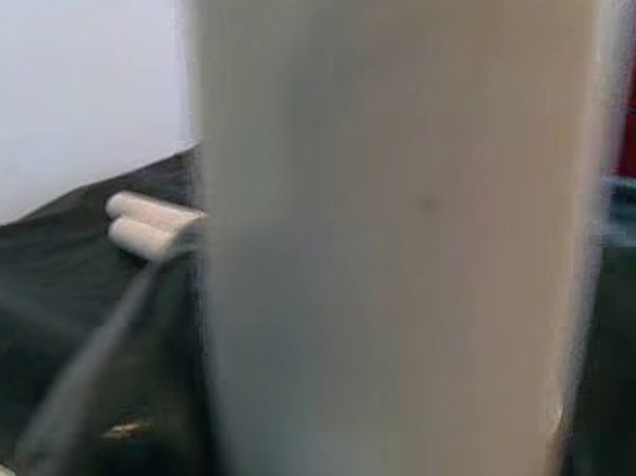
Q1. Straight-line distance, the point at <382, 7> to the point at <2, 140>?
1. 37 cm
2. 62 cm
A1. 2

Q2. Determine whether the point at <2, 140> or the point at <266, 374> is closer to the camera.
1. the point at <266, 374>
2. the point at <2, 140>
A2. 1

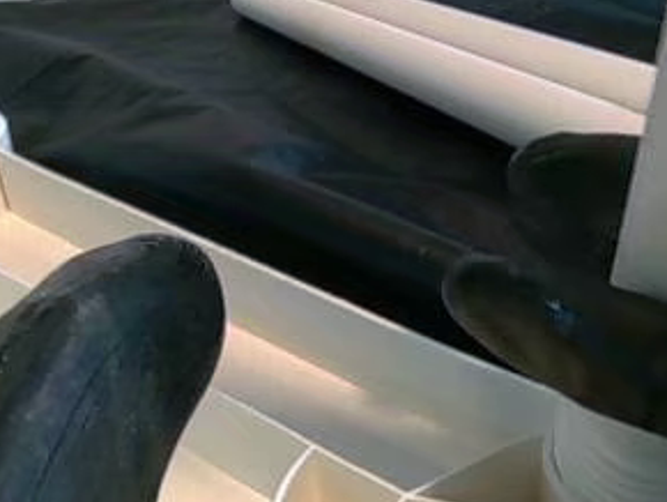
Q3. Straight-line distance, the point at <235, 450> to the socket at <654, 482>?
1. 4 cm
2. 7 cm
3. 12 cm
A3. 3

Q4. Determine whether the socket at <654, 482> or the point at <376, 371> is closer to the camera.
1. the point at <376, 371>
2. the socket at <654, 482>
A4. 2

